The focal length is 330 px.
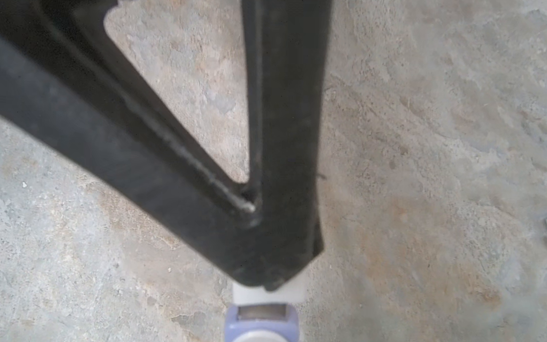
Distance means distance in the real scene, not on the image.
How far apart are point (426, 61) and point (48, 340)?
11.88 inches

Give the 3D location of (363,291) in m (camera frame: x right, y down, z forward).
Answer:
(0.056, 0.071, 0.207)

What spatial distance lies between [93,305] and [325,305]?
0.14 m

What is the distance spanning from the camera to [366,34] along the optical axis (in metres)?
0.26

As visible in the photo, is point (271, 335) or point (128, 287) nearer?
point (271, 335)

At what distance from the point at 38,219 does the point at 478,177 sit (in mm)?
288

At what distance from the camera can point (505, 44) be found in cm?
27.1

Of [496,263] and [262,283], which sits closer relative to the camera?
[262,283]

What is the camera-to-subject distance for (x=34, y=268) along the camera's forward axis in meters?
0.18

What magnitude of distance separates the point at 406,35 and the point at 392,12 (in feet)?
0.07

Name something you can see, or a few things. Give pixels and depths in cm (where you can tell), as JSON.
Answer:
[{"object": "small white cover", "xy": [253, 295]}, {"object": "usb drive", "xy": [261, 334], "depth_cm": 7.7}]

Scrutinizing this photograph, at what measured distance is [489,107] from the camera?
0.834 feet

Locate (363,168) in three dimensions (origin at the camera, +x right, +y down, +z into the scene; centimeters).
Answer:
(6.0, -0.1, 22.8)

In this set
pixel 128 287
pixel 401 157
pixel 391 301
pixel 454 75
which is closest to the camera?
pixel 128 287

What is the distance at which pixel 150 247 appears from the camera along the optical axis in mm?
194

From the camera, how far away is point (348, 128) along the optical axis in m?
0.23

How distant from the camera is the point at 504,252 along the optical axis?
227 millimetres

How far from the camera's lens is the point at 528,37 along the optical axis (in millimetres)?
275
